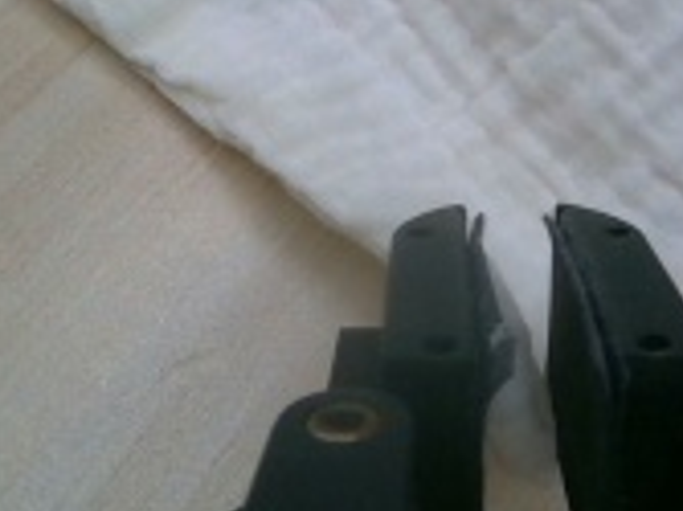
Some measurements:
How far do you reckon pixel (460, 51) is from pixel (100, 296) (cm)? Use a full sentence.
Measured point to point, pixel (460, 51) and pixel (100, 296) are 6 centimeters apart.
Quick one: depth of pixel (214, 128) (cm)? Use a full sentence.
The picture puts pixel (214, 128) at a depth of 12 centimeters.
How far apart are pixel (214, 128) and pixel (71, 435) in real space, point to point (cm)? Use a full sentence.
The 3D distance between pixel (214, 128) and pixel (71, 435) comes to 4 centimeters.
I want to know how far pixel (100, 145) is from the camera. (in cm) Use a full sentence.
Judging by eye, pixel (100, 145) is 13 centimeters from the camera.
